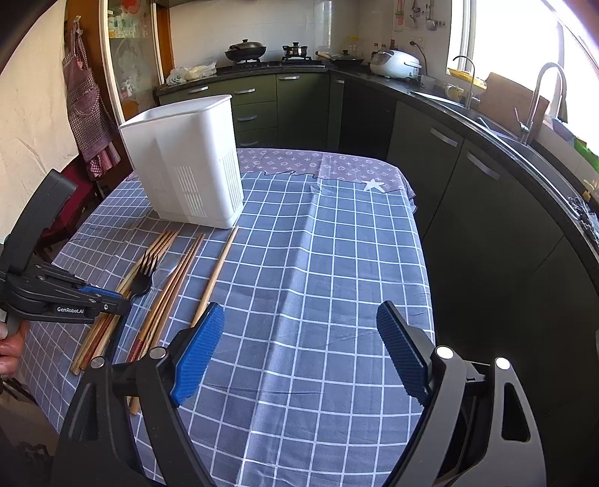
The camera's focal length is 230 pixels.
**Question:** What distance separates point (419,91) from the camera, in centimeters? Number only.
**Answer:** 79.1

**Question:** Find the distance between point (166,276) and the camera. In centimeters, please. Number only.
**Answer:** 23.8

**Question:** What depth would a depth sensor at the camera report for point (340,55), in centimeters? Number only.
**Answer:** 133.7

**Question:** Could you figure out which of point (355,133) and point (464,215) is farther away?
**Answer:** point (355,133)

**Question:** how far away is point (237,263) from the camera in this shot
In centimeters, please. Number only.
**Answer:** 25.0

